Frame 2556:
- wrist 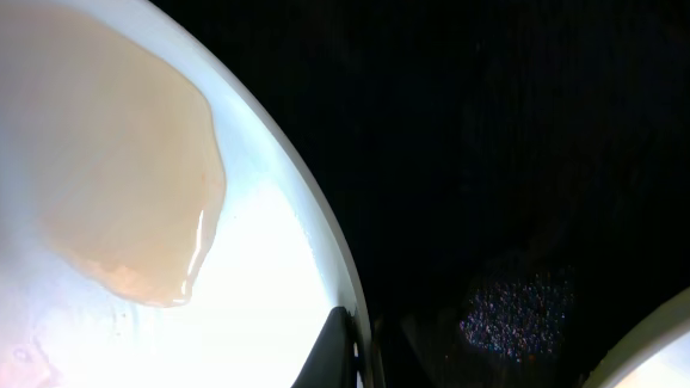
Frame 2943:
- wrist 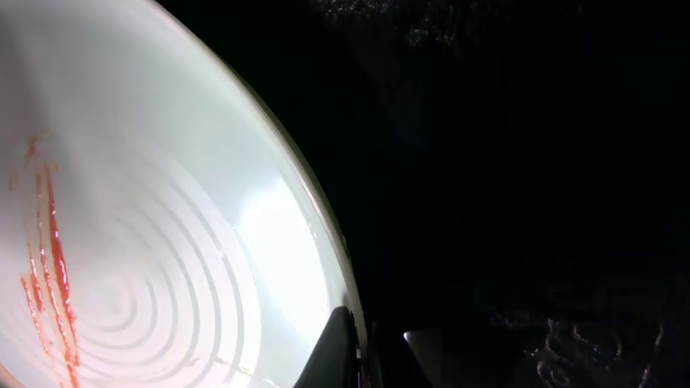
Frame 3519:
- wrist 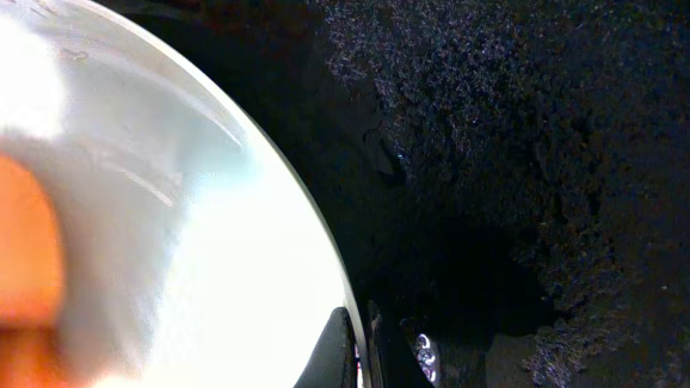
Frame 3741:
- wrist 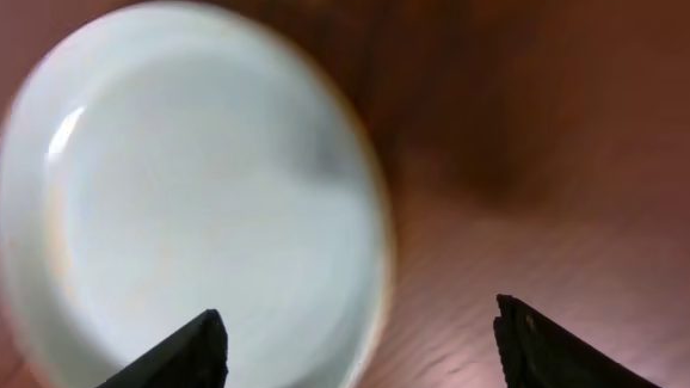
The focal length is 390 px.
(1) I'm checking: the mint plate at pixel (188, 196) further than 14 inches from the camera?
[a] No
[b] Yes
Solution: a
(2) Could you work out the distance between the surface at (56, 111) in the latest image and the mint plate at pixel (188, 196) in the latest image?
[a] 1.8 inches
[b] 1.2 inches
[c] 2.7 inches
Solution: c
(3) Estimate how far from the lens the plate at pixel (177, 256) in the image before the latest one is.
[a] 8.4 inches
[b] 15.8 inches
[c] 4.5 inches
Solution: c
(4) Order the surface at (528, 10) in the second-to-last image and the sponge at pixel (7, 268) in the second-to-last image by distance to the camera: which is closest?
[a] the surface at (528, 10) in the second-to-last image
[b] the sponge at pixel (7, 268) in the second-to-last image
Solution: a
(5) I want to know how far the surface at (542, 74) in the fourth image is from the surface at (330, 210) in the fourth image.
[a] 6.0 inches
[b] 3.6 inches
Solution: b
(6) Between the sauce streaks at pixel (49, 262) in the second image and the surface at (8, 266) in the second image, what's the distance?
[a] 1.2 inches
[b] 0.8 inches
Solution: b
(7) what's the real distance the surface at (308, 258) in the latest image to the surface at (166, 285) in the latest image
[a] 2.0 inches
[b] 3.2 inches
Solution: b
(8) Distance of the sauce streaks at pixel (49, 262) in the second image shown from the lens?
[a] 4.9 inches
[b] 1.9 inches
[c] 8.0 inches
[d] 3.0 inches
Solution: a
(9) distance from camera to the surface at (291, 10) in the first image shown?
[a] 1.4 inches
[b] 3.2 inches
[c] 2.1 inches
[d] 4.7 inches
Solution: b
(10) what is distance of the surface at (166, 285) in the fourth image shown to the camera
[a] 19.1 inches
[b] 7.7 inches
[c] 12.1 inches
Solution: b
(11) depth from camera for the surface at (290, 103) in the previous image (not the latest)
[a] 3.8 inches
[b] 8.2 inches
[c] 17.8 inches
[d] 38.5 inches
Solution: a
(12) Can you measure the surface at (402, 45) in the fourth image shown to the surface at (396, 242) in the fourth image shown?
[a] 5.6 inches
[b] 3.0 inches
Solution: b
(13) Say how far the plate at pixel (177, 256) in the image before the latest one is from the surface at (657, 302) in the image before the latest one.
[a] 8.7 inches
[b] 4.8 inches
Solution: b
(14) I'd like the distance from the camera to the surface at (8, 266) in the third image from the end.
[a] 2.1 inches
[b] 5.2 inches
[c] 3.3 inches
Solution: b
